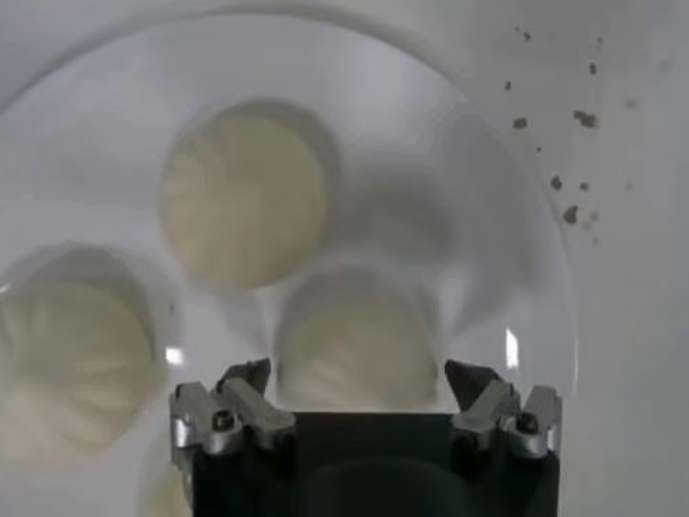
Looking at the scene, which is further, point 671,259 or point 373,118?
point 671,259

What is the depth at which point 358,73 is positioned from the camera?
0.736 feet

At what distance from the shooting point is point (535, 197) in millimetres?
237

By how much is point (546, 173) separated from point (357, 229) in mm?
117

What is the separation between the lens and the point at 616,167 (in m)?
0.27

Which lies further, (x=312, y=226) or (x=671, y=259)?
(x=671, y=259)

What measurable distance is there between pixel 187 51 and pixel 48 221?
10.3 cm

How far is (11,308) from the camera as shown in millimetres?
206

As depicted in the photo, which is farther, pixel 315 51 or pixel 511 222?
pixel 511 222

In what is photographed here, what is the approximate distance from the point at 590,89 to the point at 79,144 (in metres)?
0.28

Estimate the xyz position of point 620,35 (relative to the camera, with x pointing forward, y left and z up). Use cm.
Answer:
(27.2, -16.3, 13.1)

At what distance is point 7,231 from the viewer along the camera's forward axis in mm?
206

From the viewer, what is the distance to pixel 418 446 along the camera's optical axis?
0.15 m

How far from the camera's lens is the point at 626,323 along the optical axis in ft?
0.91

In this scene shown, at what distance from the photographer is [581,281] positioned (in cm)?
27.1

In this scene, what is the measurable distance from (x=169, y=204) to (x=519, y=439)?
18.1 cm

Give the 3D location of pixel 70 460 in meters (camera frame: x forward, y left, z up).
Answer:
(0.212, 0.129, -0.094)
